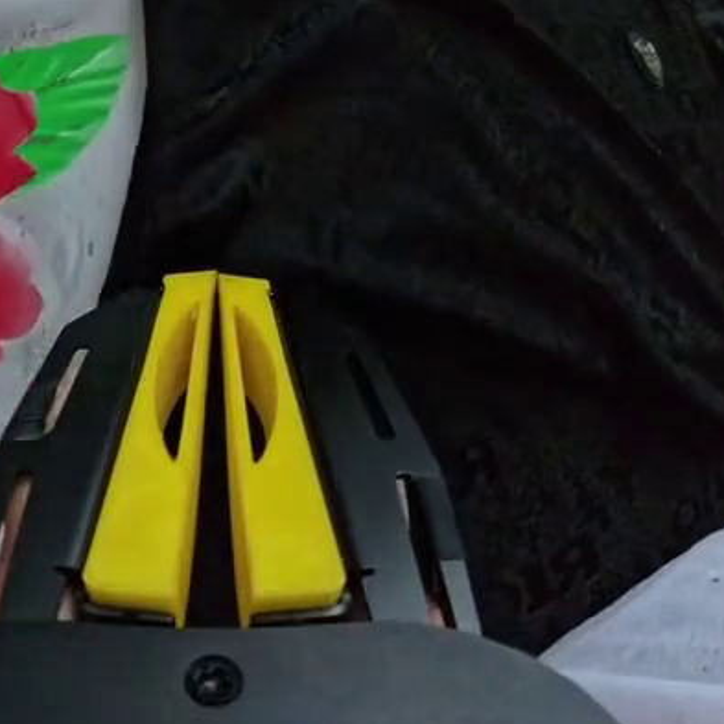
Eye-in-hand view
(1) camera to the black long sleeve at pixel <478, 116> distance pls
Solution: About 24.6 centimetres
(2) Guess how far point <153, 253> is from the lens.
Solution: About 16.9 centimetres
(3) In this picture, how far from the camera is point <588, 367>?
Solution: About 27.6 centimetres
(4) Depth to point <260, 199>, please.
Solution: About 19.8 centimetres
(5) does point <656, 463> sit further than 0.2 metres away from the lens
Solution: Yes
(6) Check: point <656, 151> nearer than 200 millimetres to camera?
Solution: No
